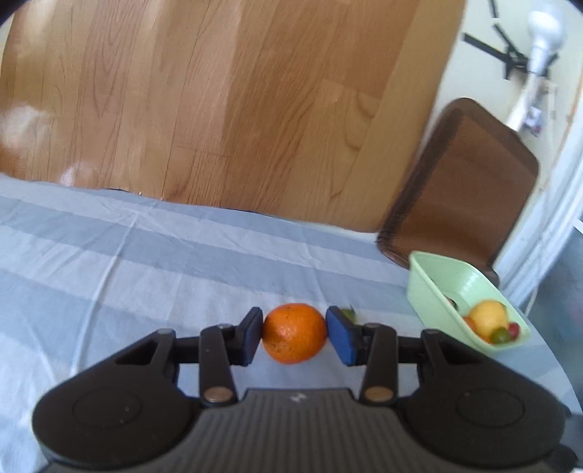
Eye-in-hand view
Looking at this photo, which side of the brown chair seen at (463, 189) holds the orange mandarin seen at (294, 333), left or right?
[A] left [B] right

A

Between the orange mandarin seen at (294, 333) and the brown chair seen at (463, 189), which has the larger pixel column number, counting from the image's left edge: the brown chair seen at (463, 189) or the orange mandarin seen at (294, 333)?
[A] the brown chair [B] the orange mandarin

A

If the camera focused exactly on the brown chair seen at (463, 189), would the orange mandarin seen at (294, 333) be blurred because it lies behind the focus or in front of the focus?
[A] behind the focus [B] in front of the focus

B

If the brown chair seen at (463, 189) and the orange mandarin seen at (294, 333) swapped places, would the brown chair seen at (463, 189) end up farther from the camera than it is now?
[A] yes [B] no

B

